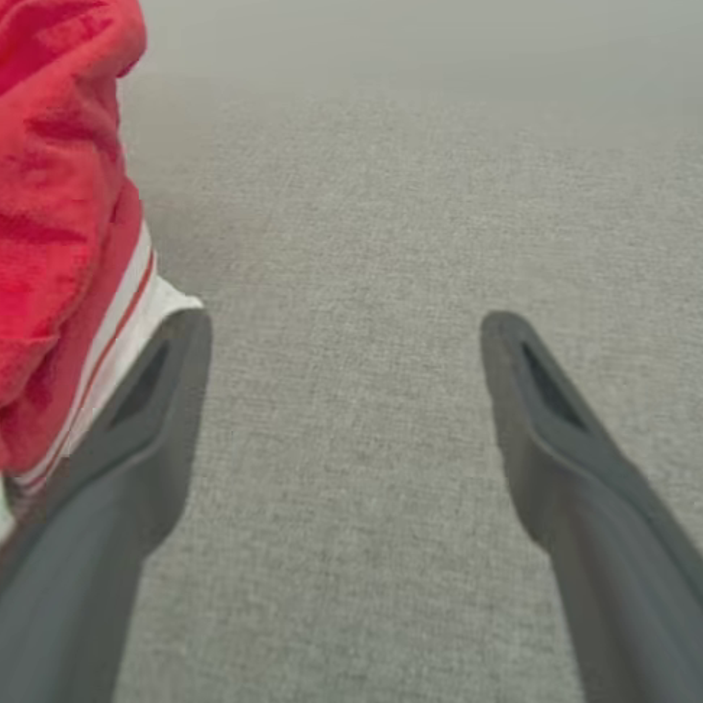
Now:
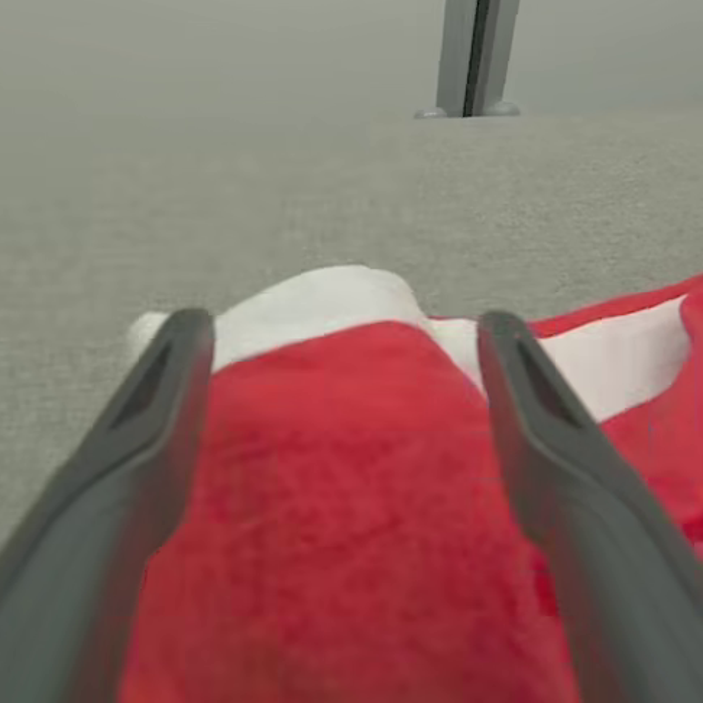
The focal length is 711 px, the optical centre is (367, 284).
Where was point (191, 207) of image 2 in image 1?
[600, 139]
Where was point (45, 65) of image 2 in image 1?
[412, 31]
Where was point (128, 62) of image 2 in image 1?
[481, 38]
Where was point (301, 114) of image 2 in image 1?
[624, 107]
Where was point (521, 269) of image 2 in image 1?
out of view
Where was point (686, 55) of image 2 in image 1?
out of view
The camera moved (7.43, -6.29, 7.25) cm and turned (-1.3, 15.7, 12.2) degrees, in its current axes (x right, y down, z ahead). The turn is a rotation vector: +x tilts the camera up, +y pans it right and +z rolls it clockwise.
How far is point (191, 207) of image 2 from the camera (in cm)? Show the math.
Same point in image 1: (600, 139)
Lens distortion: small
Corrected for the turn = (600, 139) rotated by (1.3, -15.7, -12.2) degrees = (364, 105)
Parallax in x = 364 - 191 = 173 px
Pixels from centre = 364 - 367 = -3 px
Depth = (focal length × move right - pixels from centre × move ahead) / parallax = (711 × 7.43 - (-3) × 7.25) / 173 = (5282.73 - (-21.75)) / 173 = 5304.48 / 173 = 30.7 cm
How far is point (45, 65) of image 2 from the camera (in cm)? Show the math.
Same point in image 1: (412, 31)
Lens distortion: small
Corrected for the turn = (412, 31) rotated by (1.3, -15.7, -12.2) degrees = (157, 22)
Parallax in x = 157 - 45 = 112 px
Pixels from centre = 157 - 367 = -210 px
Depth = (focal length × move right - pixels from centre × move ahead) / parallax = (711 × 7.43 - (-210) × 7.25) / 112 = (5282.73 - (-1522.5)) / 112 = 6805.23 / 112 = 60.8 cm
